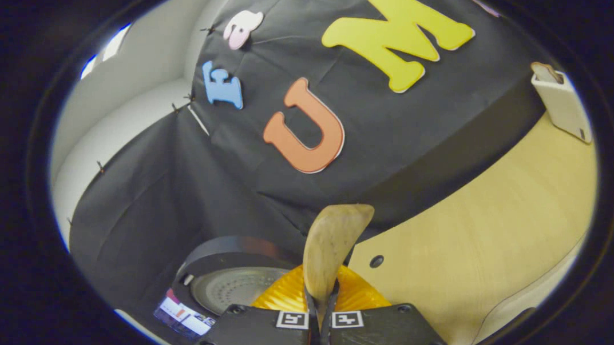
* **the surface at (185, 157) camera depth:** 84 cm
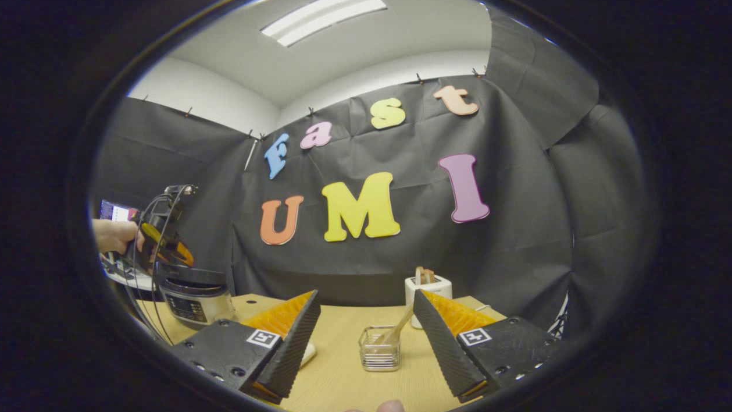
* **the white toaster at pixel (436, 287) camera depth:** 44 cm
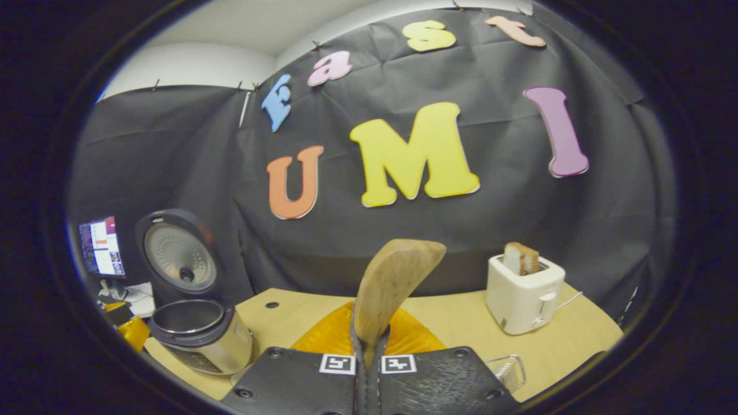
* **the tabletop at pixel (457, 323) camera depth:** 40 cm
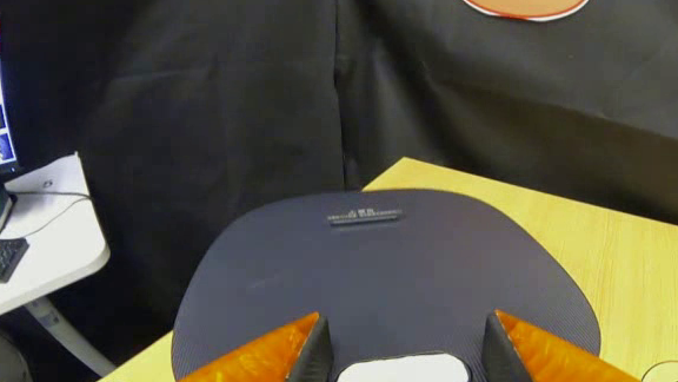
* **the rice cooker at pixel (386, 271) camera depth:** 20 cm
